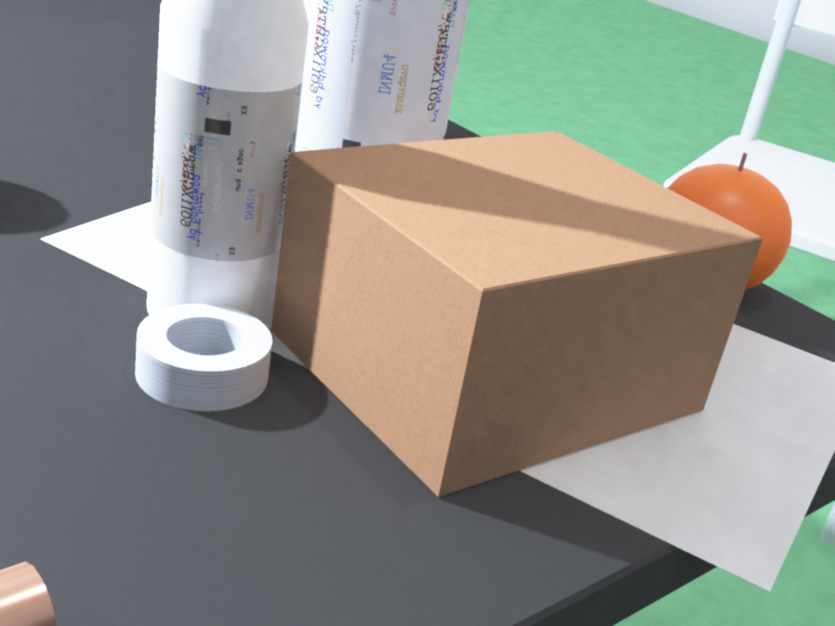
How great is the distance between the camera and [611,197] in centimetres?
45.0

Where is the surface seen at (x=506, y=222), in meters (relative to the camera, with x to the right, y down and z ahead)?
(0.035, -0.035, 0.404)

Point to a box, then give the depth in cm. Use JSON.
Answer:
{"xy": [502, 297], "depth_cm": 35.6}

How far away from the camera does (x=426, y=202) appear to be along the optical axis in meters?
0.409

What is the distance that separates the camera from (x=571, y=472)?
1.371 feet

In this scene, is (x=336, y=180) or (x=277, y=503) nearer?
(x=277, y=503)

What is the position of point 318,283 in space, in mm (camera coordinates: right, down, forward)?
(-42, -12, 435)

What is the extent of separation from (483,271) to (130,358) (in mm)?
168

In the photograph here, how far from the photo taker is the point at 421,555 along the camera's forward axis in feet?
1.179

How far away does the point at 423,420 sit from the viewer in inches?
15.28

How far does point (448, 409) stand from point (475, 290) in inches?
1.93

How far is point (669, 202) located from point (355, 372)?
0.158m

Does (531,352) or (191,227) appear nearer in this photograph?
(531,352)

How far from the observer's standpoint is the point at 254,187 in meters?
0.433

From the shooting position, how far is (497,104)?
11.364 ft

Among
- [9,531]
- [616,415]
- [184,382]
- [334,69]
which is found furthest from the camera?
[334,69]

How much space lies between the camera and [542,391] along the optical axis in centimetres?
39.6

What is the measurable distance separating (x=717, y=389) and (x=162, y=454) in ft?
0.870
